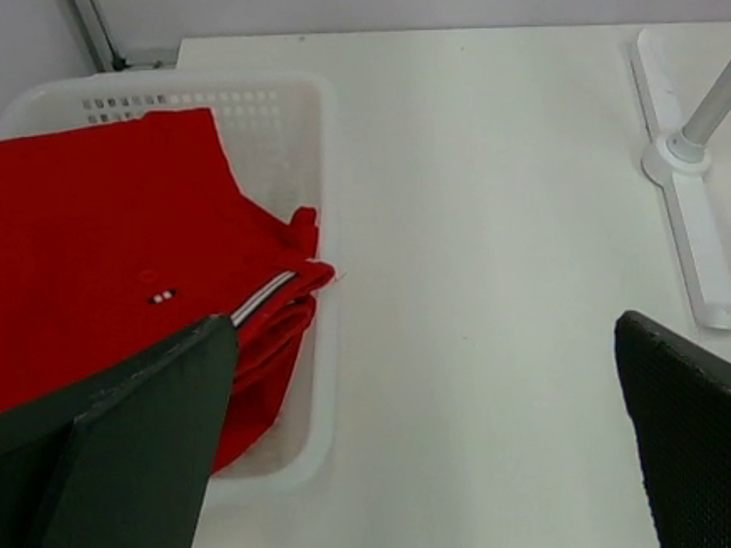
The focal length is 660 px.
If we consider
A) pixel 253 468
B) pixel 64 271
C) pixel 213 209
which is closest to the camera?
pixel 64 271

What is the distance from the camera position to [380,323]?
51.8cm

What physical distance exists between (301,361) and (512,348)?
0.168 meters

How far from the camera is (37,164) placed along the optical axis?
1.464 feet

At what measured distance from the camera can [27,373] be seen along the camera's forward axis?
1.218 feet

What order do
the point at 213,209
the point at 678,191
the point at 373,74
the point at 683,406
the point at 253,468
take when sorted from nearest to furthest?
the point at 683,406, the point at 253,468, the point at 213,209, the point at 678,191, the point at 373,74

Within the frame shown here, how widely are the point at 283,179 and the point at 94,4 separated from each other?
1.005 feet

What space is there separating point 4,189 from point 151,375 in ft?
1.211

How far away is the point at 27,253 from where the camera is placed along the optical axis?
403mm

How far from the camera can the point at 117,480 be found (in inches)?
3.91

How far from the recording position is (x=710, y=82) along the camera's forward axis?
666 millimetres

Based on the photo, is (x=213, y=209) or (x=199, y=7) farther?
(x=199, y=7)

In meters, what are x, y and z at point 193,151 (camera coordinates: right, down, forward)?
(-0.134, -0.096, 0.517)

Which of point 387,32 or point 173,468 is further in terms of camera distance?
point 387,32

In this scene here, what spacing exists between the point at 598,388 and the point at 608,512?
0.292ft

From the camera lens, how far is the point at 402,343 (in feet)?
1.666

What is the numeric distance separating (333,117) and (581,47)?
36.1 centimetres

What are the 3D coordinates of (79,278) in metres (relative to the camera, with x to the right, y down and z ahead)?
(-0.180, 0.002, 0.426)

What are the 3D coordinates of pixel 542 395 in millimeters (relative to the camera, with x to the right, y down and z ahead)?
(131, 89, 477)

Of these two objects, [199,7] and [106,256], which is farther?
[199,7]

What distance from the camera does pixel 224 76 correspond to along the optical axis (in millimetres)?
538

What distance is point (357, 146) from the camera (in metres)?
0.630

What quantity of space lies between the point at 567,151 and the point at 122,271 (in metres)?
0.411
